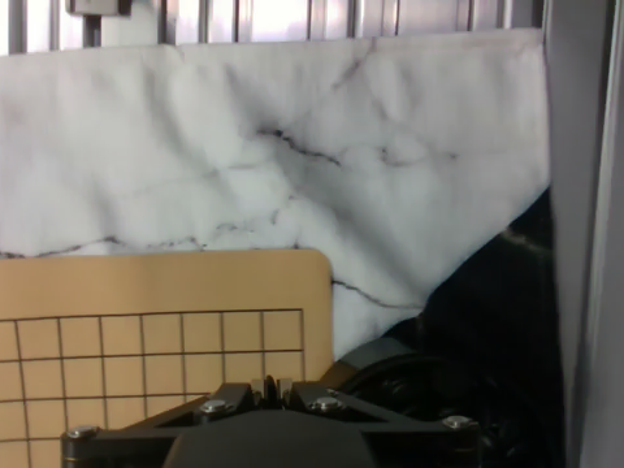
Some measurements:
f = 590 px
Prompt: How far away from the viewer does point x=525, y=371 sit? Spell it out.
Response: Thirty-four centimetres.

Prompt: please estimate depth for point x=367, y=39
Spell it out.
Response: Thirty-two centimetres.

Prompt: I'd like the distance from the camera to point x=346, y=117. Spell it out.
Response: Thirty-two centimetres.

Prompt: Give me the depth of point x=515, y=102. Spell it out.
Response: Thirty-three centimetres.

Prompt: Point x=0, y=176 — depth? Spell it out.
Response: Thirty-one centimetres.

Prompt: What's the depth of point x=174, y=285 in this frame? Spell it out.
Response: Thirty-three centimetres.

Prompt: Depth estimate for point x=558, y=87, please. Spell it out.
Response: Thirty-three centimetres.

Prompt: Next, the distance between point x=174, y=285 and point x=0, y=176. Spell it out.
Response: Eleven centimetres.

